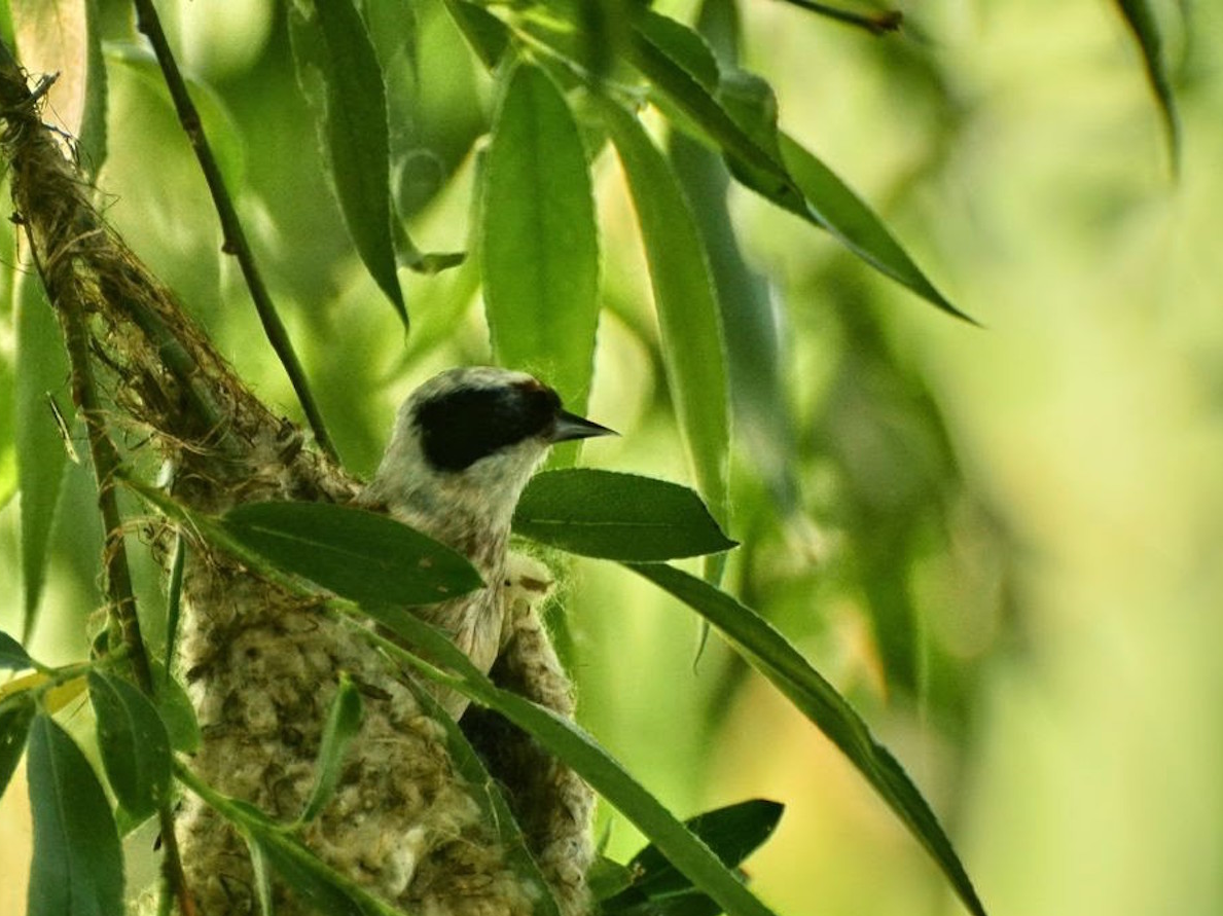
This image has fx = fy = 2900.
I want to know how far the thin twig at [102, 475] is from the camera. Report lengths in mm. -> 329 mm.
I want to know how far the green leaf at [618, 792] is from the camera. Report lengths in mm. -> 314 mm.
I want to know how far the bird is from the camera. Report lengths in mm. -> 409 mm.
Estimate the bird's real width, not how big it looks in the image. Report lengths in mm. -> 35 mm.
